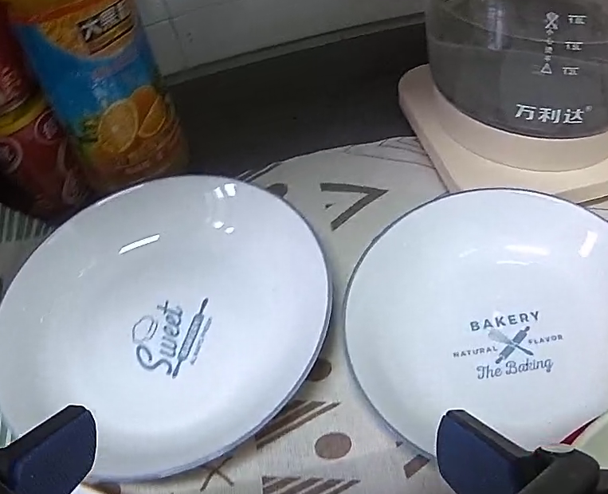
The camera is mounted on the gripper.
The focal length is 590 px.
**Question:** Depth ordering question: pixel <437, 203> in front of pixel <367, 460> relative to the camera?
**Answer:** no

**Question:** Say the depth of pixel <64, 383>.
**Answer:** 33.0cm

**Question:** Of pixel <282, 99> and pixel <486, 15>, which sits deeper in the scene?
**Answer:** pixel <282, 99>

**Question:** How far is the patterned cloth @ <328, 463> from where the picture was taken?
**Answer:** 28.3cm

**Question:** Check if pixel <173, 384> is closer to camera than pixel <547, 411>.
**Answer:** no

